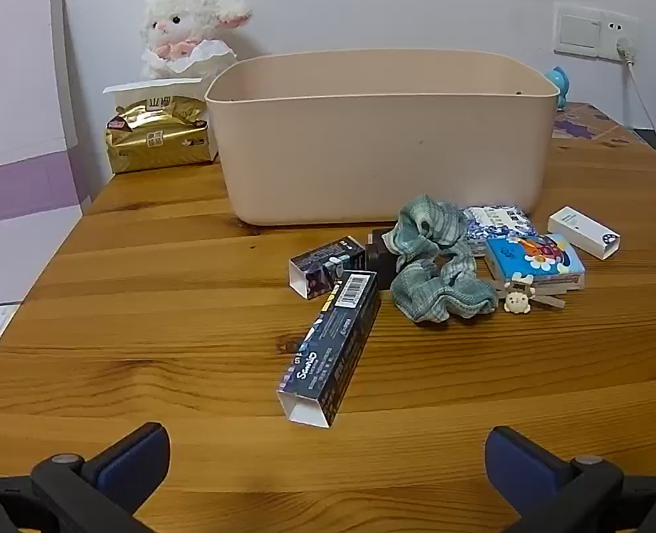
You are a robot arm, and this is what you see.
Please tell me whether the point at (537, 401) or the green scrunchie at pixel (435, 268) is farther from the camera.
the green scrunchie at pixel (435, 268)
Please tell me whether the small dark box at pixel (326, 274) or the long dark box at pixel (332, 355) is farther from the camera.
the small dark box
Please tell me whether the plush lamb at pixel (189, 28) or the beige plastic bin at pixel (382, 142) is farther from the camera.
the plush lamb
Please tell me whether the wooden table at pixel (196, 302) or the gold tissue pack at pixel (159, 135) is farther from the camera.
the gold tissue pack
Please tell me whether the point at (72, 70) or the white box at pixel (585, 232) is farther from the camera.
the point at (72, 70)
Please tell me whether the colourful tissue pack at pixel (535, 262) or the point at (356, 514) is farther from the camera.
the colourful tissue pack at pixel (535, 262)
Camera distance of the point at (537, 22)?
70.4cm
